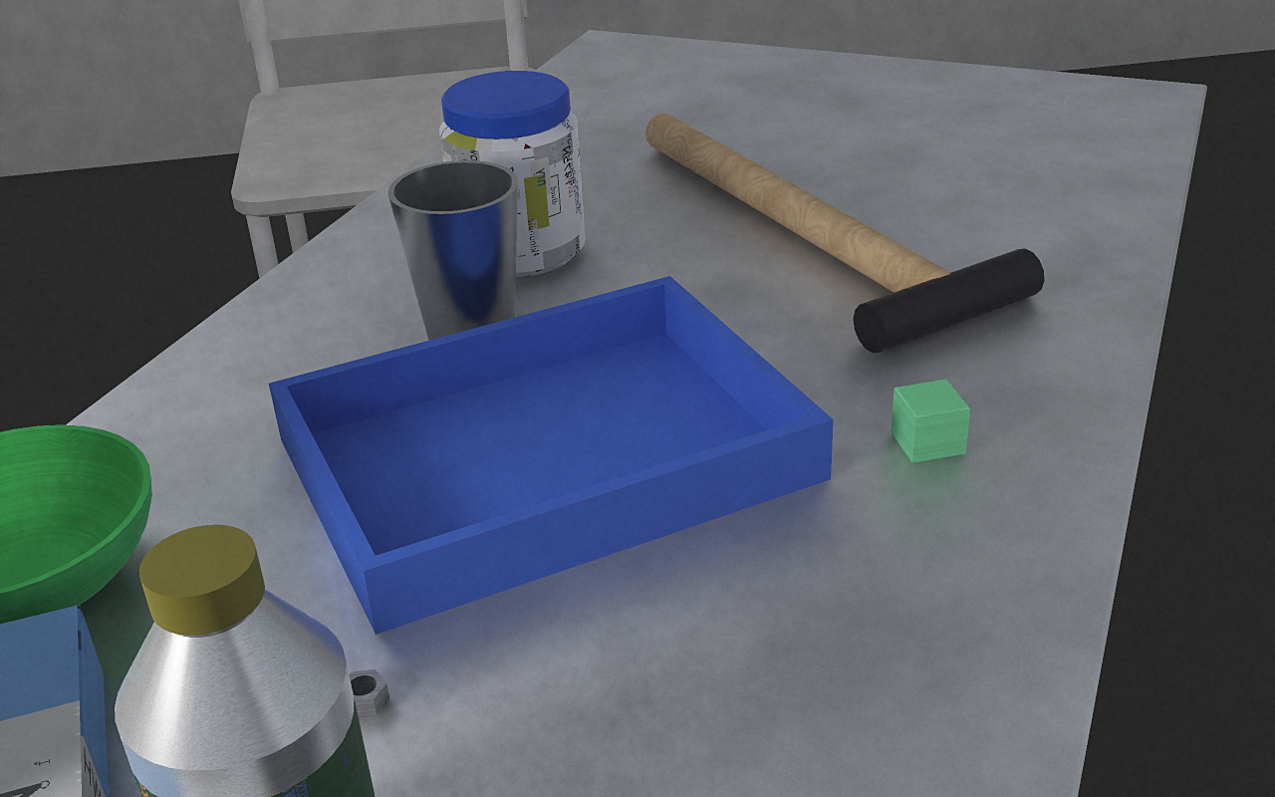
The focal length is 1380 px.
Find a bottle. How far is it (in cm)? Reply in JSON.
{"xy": [235, 683], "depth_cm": 36.3}
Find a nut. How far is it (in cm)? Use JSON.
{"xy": [373, 698], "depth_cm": 51.3}
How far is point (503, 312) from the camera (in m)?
0.730
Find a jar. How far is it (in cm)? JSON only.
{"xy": [529, 145], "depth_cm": 76.5}
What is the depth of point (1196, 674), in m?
1.622
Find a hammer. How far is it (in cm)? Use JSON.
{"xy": [859, 246], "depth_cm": 78.1}
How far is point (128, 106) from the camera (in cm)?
302.0
